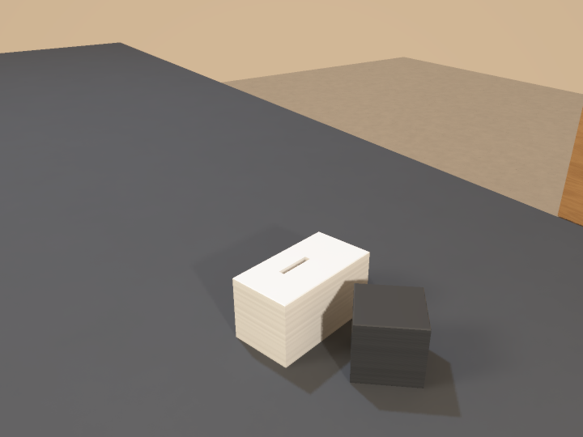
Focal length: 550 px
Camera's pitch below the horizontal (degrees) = 26
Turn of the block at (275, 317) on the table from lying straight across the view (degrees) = 48
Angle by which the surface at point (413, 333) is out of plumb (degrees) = 1
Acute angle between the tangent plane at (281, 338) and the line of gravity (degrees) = 0
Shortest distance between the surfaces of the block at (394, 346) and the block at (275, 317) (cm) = 1.1
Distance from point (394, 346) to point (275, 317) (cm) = 6.7
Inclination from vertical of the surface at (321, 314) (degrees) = 0
